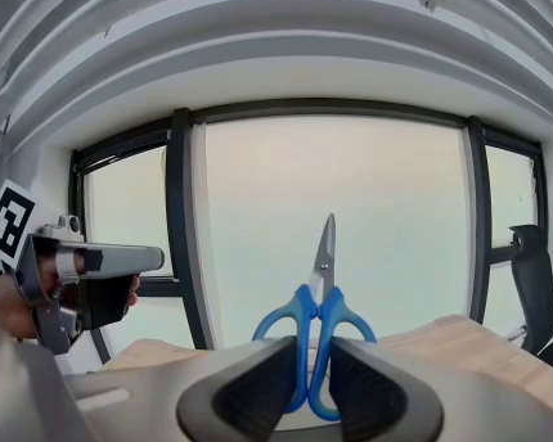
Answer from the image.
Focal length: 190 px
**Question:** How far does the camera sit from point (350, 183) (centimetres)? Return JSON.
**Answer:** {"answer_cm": 94.3}

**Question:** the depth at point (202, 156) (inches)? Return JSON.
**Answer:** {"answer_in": 40.3}

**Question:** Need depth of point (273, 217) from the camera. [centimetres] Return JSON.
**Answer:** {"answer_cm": 98.1}

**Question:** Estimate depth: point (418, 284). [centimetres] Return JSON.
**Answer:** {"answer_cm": 88.4}

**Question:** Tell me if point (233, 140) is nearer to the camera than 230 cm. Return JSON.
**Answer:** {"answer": true}

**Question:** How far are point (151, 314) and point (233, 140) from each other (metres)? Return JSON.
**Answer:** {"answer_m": 1.099}

